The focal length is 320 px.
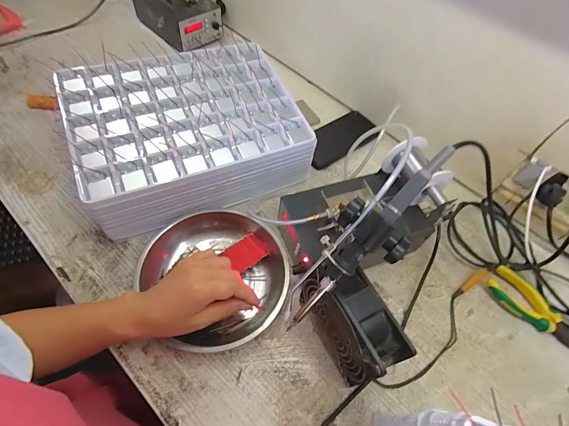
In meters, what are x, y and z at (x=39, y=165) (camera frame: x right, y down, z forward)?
(-0.379, -0.074, 0.495)

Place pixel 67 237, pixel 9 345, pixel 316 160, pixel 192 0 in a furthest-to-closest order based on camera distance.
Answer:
pixel 192 0
pixel 316 160
pixel 67 237
pixel 9 345

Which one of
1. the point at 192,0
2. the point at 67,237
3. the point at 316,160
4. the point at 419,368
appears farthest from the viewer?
the point at 192,0

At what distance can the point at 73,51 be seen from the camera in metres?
0.660

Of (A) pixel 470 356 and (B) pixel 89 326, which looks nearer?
(B) pixel 89 326

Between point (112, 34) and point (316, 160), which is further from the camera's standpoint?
point (112, 34)

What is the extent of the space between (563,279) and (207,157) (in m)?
0.538

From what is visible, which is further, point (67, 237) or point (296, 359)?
point (67, 237)

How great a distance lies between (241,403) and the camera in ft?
1.168

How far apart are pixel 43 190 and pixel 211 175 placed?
266mm

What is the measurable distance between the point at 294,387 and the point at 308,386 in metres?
0.017

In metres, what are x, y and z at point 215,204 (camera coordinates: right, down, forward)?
(-0.101, -0.012, 0.469)

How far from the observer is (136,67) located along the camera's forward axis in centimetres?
47.6

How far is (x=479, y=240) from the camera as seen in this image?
504 millimetres

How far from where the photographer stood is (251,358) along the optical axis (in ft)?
1.256

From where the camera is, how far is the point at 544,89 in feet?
1.367

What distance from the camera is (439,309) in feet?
1.432

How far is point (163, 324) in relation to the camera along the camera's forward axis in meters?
0.326

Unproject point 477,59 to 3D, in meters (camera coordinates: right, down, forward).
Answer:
(0.266, -0.212, 0.441)

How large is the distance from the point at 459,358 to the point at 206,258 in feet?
1.109

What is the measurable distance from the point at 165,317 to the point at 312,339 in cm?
18.2

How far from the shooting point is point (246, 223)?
0.453 m

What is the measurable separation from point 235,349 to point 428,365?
0.778ft
